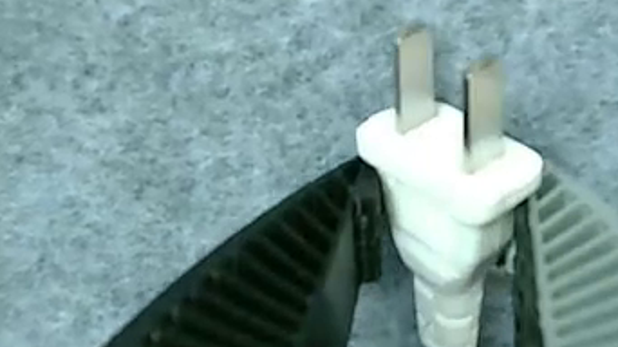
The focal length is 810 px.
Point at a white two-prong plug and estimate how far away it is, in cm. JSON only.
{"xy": [456, 178], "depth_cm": 11.1}
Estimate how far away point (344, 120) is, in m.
0.120
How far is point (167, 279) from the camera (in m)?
0.133
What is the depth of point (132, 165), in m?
0.125
